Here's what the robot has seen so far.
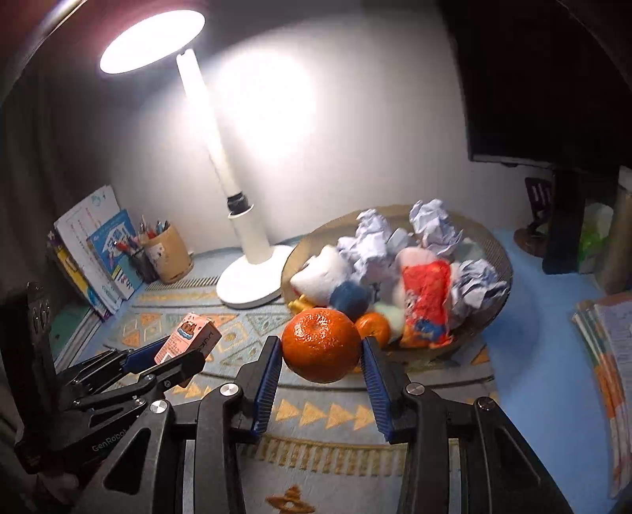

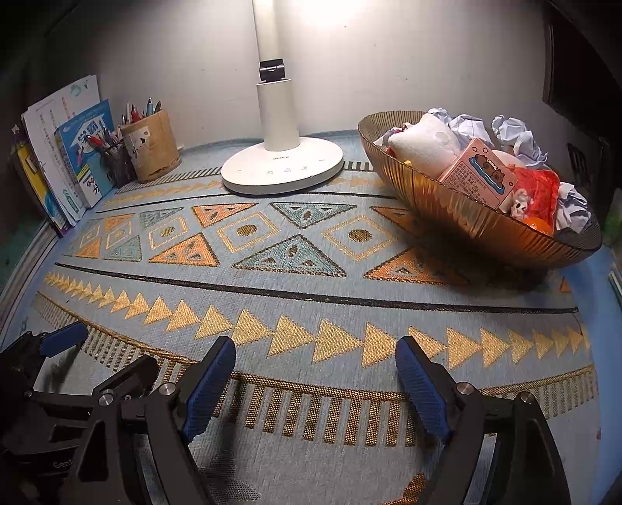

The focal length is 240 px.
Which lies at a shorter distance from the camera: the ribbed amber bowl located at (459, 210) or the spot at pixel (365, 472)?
spot at pixel (365, 472)
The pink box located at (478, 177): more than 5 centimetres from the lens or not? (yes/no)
Yes.
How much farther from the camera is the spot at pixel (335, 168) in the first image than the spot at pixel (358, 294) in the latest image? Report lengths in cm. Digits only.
22.7
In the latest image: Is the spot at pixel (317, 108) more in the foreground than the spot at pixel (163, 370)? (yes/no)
No.
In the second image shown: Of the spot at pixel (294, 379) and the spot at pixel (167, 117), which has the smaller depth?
spot at pixel (294, 379)
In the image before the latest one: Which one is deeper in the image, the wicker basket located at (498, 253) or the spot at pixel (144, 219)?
spot at pixel (144, 219)
